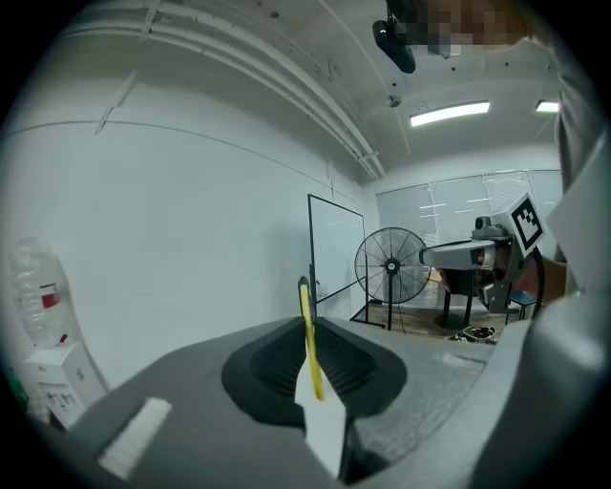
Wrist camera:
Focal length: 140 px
1. Relative to pixel [306, 186], how far back does pixel [359, 287] sit in m?
around 0.79 m
2. How far from the camera would you say pixel [356, 134] is in m?
around 1.52 m
3. Depth estimate for pixel [370, 313], please. Report lengths in m.
around 2.35 m
4. Order pixel [326, 144] and pixel [225, 232] by distance to the camera: which is closest?
pixel [225, 232]
